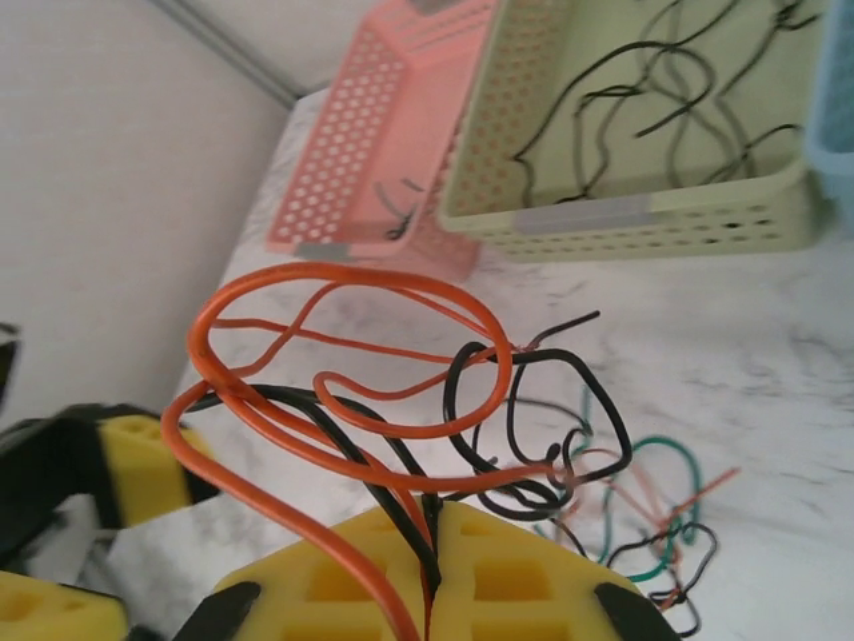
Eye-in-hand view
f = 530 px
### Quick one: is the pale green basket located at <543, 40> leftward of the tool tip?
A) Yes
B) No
B) No

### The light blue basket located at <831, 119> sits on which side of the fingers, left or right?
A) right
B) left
A) right

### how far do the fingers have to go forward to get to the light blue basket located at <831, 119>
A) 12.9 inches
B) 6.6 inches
B) 6.6 inches

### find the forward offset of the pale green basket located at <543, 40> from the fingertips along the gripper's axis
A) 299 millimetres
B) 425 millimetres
B) 425 millimetres

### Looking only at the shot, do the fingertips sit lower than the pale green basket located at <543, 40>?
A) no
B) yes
B) yes

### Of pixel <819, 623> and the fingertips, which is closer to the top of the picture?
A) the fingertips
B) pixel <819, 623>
A) the fingertips

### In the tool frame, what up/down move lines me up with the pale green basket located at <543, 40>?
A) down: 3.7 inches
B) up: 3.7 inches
B) up: 3.7 inches

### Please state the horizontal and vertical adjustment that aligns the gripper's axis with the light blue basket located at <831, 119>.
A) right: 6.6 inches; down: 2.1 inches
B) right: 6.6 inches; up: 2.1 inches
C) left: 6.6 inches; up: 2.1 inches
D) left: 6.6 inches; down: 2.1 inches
B) right: 6.6 inches; up: 2.1 inches

